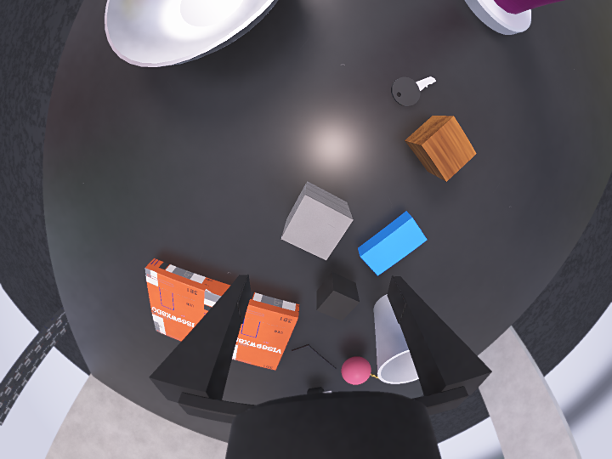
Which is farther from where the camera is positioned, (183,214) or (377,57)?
(183,214)

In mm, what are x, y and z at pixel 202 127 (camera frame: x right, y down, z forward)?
(-93, -91, 188)

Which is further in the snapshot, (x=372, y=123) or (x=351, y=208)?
(x=351, y=208)

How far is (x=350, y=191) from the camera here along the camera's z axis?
0.687ft

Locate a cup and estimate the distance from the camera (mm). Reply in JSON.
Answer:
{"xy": [391, 347], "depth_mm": 190}

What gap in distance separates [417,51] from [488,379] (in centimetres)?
156.8

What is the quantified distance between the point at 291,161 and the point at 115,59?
0.760ft

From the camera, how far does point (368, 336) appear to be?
29.2cm

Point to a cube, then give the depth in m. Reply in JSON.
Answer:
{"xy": [317, 221], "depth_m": 0.179}

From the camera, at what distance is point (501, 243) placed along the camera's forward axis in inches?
8.84

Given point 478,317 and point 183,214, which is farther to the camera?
point 478,317

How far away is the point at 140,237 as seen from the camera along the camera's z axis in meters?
0.24

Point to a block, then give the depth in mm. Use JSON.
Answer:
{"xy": [392, 243], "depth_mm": 211}

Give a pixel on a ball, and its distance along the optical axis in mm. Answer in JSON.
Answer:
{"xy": [356, 370], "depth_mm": 279}

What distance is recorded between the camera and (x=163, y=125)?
0.19 m

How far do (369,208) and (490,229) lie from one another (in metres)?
0.15

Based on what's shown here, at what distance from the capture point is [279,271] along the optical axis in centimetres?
25.0

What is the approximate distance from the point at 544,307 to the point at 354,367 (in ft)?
6.61

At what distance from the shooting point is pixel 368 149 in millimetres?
192

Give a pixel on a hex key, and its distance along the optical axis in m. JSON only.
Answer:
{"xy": [315, 352], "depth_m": 0.306}

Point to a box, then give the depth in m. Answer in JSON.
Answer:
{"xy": [199, 293], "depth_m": 0.241}

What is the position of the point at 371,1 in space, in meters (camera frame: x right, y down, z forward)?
(0.056, -0.194, 0.132)

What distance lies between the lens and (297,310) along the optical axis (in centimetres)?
25.9
